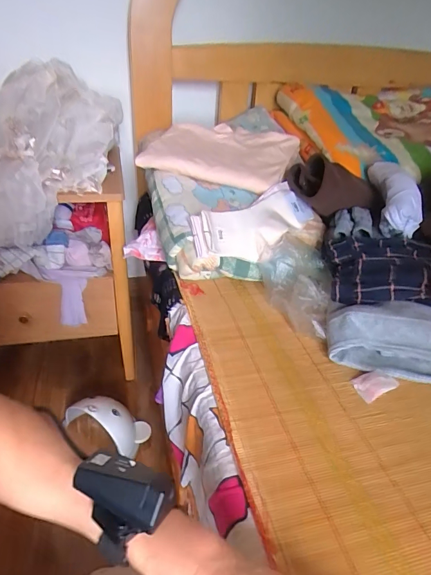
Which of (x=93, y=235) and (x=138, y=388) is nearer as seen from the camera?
(x=93, y=235)

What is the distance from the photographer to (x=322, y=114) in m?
1.05

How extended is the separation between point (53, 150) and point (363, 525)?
2.562 feet

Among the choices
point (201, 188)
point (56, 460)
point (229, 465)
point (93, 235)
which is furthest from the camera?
point (93, 235)

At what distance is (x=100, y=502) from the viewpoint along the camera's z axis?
0.889 feet

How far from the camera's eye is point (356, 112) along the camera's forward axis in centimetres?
105.6

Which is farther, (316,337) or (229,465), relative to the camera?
(316,337)

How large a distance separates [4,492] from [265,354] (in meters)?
0.34

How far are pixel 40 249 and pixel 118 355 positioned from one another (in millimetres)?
416

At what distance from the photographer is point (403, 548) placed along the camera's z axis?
344 mm

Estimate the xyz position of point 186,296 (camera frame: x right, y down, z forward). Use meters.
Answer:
(-0.049, 0.016, 0.660)

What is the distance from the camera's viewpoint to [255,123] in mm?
1072

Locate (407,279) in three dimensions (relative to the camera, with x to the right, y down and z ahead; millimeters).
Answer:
(287, -12, 588)

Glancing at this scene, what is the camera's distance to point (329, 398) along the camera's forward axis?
1.605 feet

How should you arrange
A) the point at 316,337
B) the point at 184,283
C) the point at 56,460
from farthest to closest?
the point at 184,283 → the point at 316,337 → the point at 56,460

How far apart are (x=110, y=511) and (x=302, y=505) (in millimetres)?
193

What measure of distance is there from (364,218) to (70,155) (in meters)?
0.60

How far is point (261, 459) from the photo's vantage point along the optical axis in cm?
41.0

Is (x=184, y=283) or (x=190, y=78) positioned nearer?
(x=184, y=283)

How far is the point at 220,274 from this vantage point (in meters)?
0.72

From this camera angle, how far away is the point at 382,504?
0.38 meters

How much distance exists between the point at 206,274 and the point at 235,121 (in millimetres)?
596

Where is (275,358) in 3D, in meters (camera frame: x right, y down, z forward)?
(0.082, 0.098, 0.544)
